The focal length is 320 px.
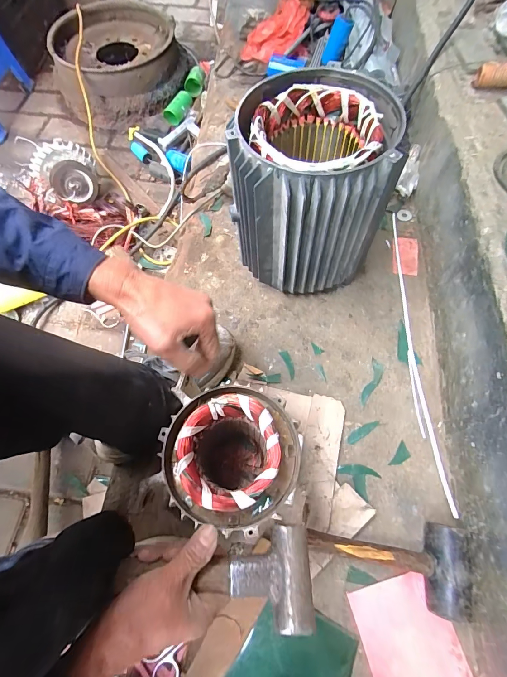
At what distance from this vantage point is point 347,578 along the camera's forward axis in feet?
1.46

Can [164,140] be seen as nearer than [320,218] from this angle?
No

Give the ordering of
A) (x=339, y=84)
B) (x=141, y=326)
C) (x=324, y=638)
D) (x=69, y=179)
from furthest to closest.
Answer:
(x=69, y=179)
(x=339, y=84)
(x=324, y=638)
(x=141, y=326)

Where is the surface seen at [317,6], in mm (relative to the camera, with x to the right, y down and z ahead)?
(181, -943, 920)

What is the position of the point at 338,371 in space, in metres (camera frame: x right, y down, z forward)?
(0.149, 0.058, 0.565)

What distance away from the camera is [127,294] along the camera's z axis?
32.3 cm

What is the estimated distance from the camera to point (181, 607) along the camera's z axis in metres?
0.29

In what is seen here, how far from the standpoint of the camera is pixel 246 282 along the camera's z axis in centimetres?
65.2

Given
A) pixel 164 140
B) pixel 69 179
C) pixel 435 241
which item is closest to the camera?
pixel 435 241

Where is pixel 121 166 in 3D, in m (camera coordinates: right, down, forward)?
(-0.428, -0.557, 1.047)

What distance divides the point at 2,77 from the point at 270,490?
1.78 metres

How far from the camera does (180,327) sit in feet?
1.06

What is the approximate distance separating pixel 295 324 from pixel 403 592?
1.391ft

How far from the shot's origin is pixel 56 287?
323 mm

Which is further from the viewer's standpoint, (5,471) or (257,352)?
(5,471)

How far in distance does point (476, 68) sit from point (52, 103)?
1.38 meters

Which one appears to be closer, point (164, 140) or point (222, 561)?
point (222, 561)

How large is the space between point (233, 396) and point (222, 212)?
0.52 meters

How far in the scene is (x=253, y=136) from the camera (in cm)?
44.6

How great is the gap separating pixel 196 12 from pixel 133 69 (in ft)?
2.57

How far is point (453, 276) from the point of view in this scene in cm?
53.9

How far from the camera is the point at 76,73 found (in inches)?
39.97

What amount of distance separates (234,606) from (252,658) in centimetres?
6.2
